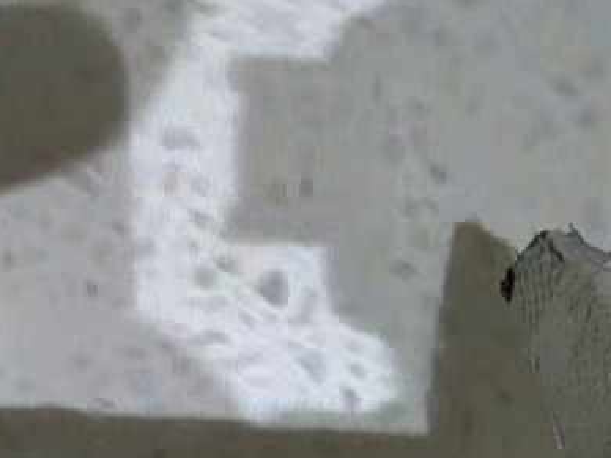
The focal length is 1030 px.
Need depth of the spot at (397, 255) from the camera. about 158 millimetres
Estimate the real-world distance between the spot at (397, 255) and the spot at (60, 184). about 51 millimetres
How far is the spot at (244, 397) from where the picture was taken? about 149 millimetres
